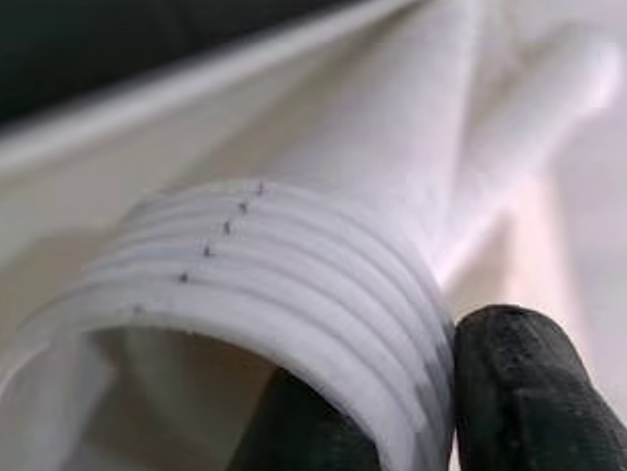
Give the depth of the table leg near <301, 291> relative to the camera.
=> Somewhere near 76 millimetres.
Distance from the surface at <502, 323> to the table leg near <301, 291>?
=> Straight line: 24 millimetres.
At what distance from the camera does the surface at <102, 400> appear?
=> 100 millimetres.
Find the distance between the surface at <303, 226> and the camera.
=> The camera is 85 millimetres from the surface at <303, 226>.
So how far away from us is the surface at <319, 360> in this picture?
=> Somewhere near 72 millimetres.
